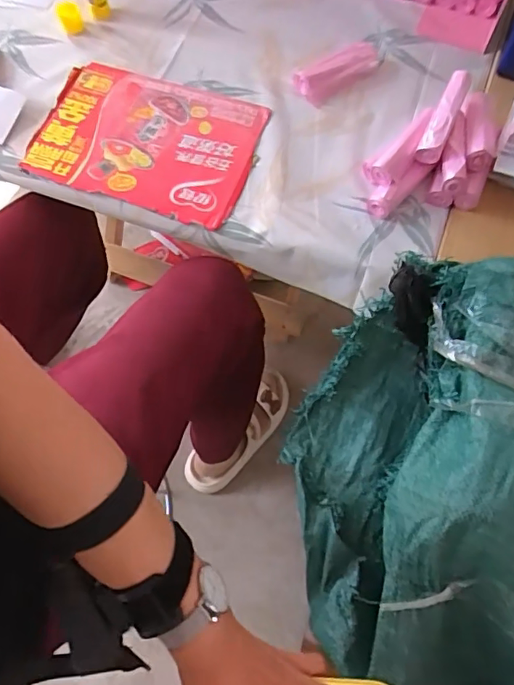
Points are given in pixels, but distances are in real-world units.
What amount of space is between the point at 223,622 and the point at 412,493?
7.99 inches

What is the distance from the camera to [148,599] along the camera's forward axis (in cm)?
31.0

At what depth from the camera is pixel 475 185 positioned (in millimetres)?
621

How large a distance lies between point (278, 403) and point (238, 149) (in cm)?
52.5

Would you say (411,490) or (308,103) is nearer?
(411,490)

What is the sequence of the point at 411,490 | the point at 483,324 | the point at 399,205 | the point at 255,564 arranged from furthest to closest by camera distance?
the point at 255,564
the point at 399,205
the point at 483,324
the point at 411,490

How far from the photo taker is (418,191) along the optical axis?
2.171 feet

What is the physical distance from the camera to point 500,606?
0.398 m

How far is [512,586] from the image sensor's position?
394 mm

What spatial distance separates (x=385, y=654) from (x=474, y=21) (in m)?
0.866

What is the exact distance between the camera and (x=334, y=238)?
60.1 centimetres

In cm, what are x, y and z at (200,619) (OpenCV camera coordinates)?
(-3.6, 17.4, 32.5)

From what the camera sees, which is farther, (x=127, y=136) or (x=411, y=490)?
(x=127, y=136)

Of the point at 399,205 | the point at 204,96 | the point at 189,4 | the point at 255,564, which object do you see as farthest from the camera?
the point at 255,564

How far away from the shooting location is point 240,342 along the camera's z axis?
611mm

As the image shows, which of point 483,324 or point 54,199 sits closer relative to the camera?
point 483,324

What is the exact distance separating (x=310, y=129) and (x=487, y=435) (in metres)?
0.457

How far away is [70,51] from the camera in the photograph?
2.411 feet

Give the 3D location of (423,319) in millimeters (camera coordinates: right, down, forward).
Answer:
(184, -25, 572)

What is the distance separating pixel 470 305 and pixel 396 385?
120 mm

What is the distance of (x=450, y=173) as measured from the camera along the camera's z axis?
1.964 feet

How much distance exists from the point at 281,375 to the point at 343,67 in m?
0.579

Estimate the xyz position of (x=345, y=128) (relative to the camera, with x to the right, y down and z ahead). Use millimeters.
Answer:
(121, -291, 701)
